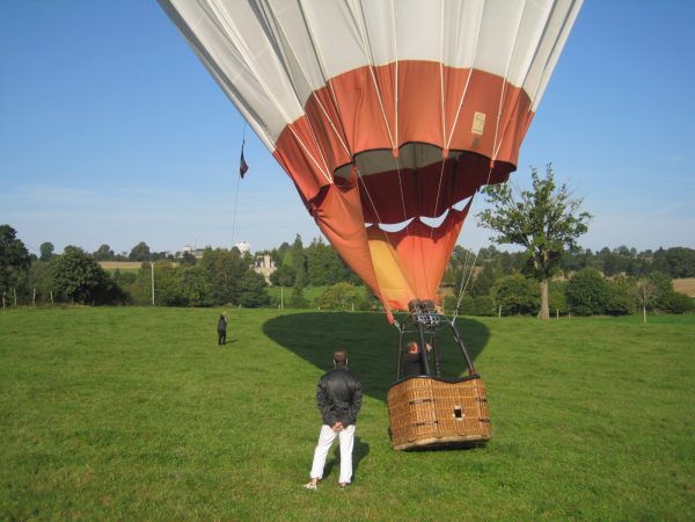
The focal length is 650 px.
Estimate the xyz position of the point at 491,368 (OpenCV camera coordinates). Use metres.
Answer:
(3.94, 2.93, 17.70)

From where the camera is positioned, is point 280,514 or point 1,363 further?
point 1,363

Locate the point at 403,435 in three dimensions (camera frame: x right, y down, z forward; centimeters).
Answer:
(75, 232, 862)

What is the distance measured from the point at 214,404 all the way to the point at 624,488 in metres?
7.46

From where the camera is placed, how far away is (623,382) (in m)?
16.3

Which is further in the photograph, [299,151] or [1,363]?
[1,363]

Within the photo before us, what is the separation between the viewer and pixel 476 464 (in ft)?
27.8

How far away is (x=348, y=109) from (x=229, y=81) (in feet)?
8.27

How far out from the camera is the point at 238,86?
34.6 feet

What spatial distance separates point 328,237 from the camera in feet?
33.5

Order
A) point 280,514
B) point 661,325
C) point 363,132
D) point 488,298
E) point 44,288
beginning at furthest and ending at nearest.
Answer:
point 488,298 > point 44,288 > point 661,325 > point 363,132 > point 280,514

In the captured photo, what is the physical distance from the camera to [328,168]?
988 cm

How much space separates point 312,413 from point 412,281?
328 cm

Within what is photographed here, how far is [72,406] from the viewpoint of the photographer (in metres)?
11.6

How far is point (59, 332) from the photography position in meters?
21.8

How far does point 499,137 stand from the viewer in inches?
380

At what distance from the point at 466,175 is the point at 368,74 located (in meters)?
2.65

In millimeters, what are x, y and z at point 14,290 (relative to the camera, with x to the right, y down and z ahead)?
(-25132, 2229, 48938)

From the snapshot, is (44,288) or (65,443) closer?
(65,443)

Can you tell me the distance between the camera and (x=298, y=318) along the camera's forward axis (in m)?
26.6

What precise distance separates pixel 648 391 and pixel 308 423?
8.84 m

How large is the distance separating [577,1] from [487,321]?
18269 mm

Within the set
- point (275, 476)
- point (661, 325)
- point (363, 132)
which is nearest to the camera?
point (275, 476)
